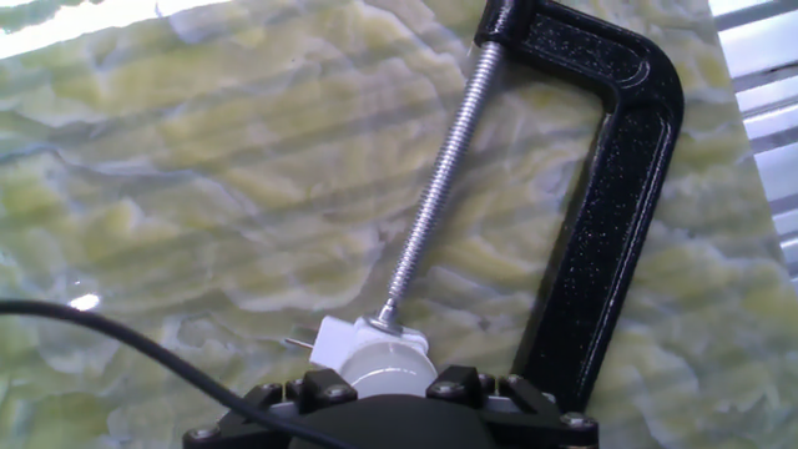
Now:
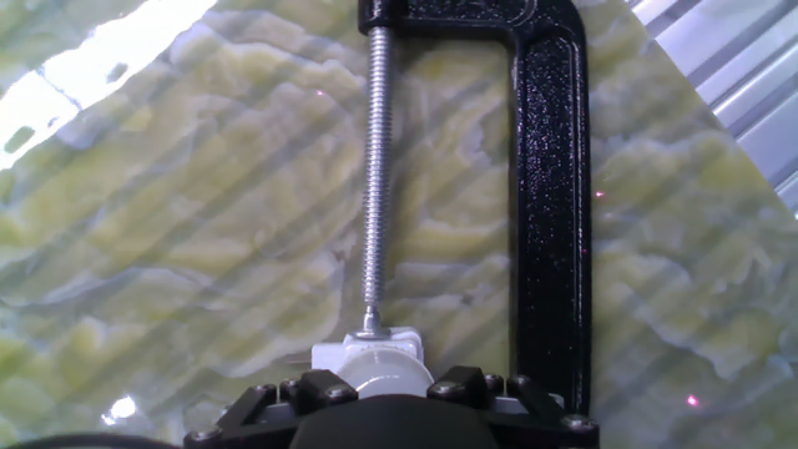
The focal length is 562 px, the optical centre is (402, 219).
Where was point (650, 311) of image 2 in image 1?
[649, 402]
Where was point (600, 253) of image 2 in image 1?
[623, 331]
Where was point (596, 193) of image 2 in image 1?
[641, 274]
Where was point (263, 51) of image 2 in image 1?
[389, 21]
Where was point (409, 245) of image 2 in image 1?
[451, 252]
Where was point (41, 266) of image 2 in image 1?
[106, 135]
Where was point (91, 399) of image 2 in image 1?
[102, 276]
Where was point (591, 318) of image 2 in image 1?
[593, 387]
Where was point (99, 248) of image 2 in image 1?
[166, 140]
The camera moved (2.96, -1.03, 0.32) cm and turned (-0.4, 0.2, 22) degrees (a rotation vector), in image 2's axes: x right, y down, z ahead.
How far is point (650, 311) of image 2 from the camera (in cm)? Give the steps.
Match in image 1: (649, 402)
Lens distortion: small
Corrected for the turn = (649, 402) rotated by (0.4, -0.2, -22) degrees = (696, 292)
Disparity in x = 696 - 650 = 46 px
Pixels from centre = 696 - 402 = 294 px
Depth = (focal length * move right - pixels from centre * move ahead) / disparity = (562 * 2.96 - 294 * 0.32) / 46 = (1663.52 - 94.08) / 46 = 1569.44 / 46 = 34.1 cm
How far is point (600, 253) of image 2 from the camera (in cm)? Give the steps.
Match in image 1: (623, 331)
Lens distortion: small
Corrected for the turn = (623, 331) rotated by (0.4, -0.2, -22) degrees = (646, 237)
Disparity in x = 646 - 600 = 46 px
Pixels from centre = 646 - 402 = 244 px
Depth = (focal length * move right - pixels from centre * move ahead) / disparity = (562 * 2.96 - 244 * 0.32) / 46 = (1663.52 - 78.08) / 46 = 1585.44 / 46 = 34.5 cm
